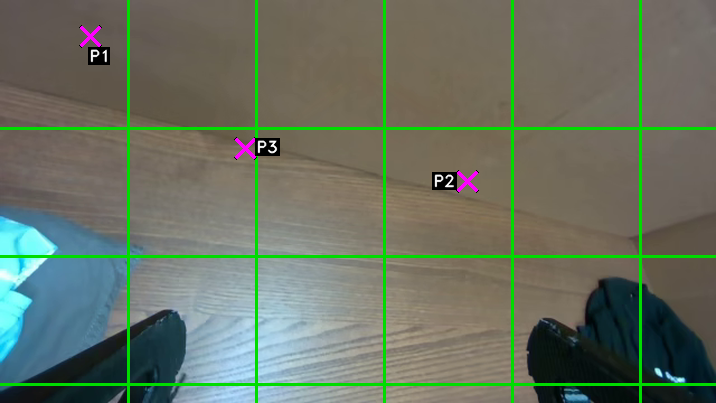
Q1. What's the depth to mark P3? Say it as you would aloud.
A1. fifty-five centimetres

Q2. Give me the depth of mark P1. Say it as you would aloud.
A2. thirty-six centimetres

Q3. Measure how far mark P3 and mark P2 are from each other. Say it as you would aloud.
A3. thirty-nine centimetres

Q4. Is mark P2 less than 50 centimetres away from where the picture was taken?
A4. no

